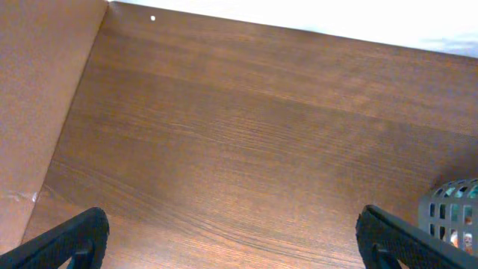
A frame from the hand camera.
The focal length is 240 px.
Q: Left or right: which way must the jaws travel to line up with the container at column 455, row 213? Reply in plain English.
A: Hmm, right.
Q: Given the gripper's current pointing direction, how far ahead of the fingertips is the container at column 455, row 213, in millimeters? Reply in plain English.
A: Around 171 mm to go.
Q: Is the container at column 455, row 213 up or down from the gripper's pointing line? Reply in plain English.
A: It's down.
